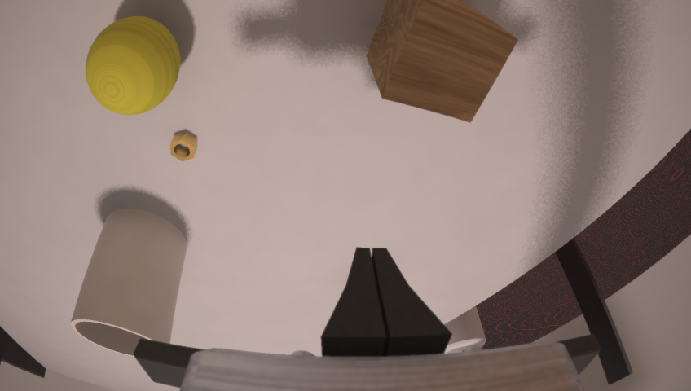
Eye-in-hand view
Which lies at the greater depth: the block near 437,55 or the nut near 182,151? The nut
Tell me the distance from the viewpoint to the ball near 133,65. 92 mm
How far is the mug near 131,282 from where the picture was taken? 161 mm
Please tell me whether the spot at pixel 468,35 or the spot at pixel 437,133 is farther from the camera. The spot at pixel 437,133
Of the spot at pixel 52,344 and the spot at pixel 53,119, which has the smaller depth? The spot at pixel 53,119
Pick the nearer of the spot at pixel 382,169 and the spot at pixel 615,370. The spot at pixel 382,169
